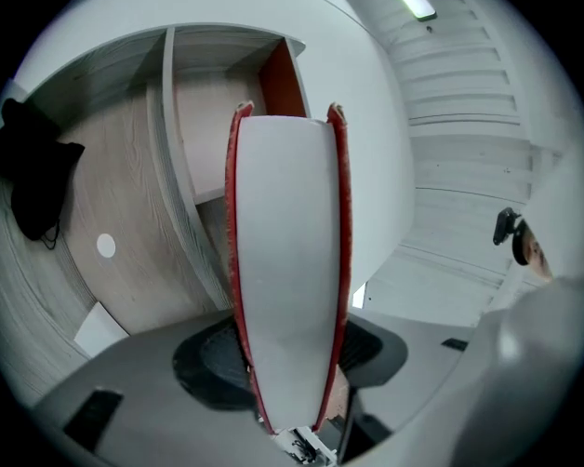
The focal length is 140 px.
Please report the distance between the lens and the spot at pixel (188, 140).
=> Approx. 20.6 centimetres.
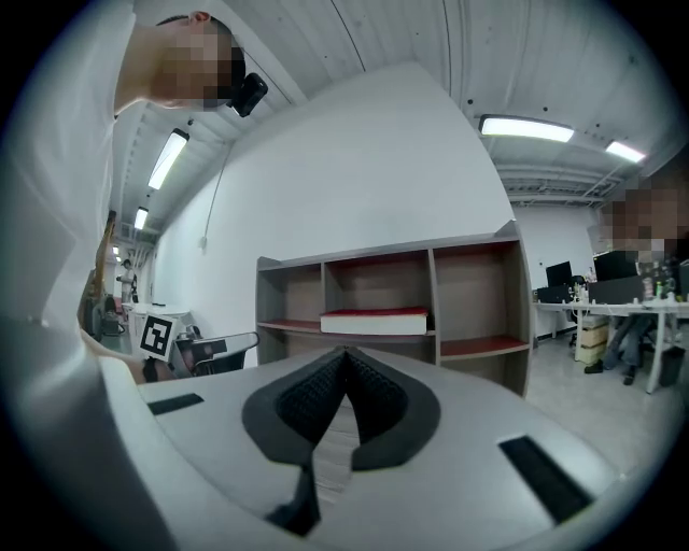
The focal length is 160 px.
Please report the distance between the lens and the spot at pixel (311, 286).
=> Approx. 63.4 centimetres.
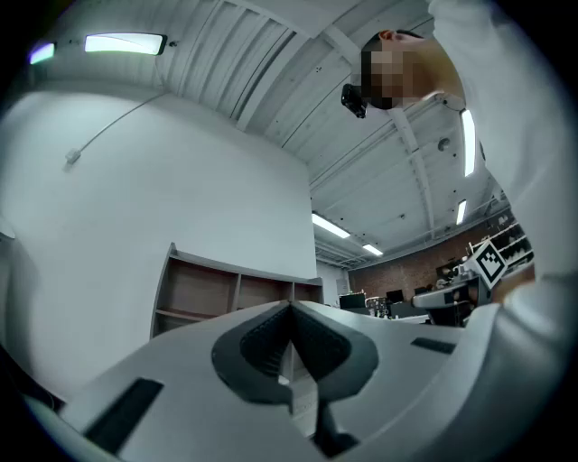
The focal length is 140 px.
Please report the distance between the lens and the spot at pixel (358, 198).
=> Approx. 216.7 centimetres.
